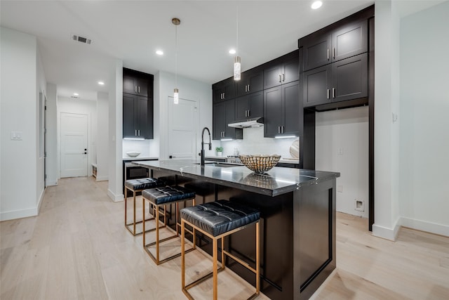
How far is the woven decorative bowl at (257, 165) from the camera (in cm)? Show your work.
Opposite edges: (239, 157), (280, 157)
Physical size ≈ 34.5 cm
Size in pixels = 280 − 239 = 41 px
Focal length ≈ 190 px
Distance from the camera = focal length × physical size / size in pixels = 190 × 34.5 / 41 = 159.9 cm
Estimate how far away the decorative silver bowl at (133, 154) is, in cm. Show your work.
Opposite edges: (126, 154), (140, 154)
Physical size ≈ 33.2 cm
Size in pixels = 140 − 126 = 14 px
Distance from the camera = focal length × physical size / size in pixels = 190 × 33.2 / 14 = 450.6 cm
